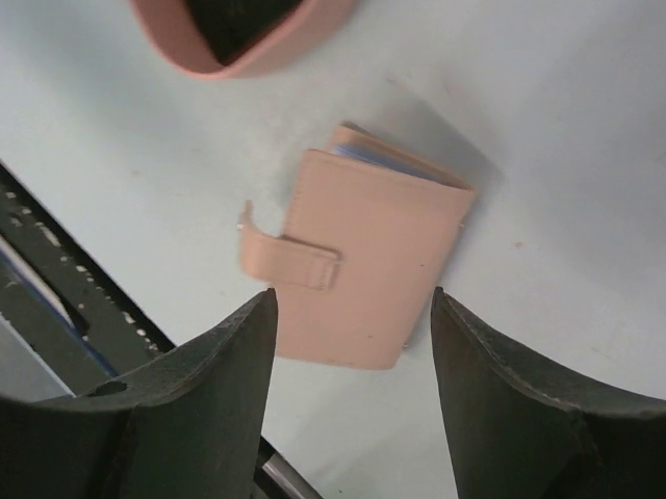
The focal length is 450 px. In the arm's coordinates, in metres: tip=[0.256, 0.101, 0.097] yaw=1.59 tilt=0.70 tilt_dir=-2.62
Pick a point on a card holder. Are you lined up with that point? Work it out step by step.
Card holder: at (352, 262)
Going straight down, the gripper lands at: (402, 253)
Error right in the picture ≈ -0.020 m
Error up in the picture ≈ -0.004 m
Picture right, in the arm's axes = (cos(yaw), sin(yaw)) = (cos(1.59), sin(1.59)) = (-0.019, 1.000)
Picture up, in the arm's axes = (-sin(yaw), cos(yaw)) = (-1.000, -0.019)
Move = error right × picture right + error up × picture up = -0.020 × (-0.019, 1.000) + (-0.004) × (-1.000, -0.019) = (0.004, -0.020) m
Goal = tip + move = (0.256, 0.101) + (0.004, -0.020) = (0.260, 0.081) m
Length of the move = √(0.004² + (-0.020)²) = 0.02040 m
Lined up (within 0.02 m)? 0.02040 ≥ 0.02, so no
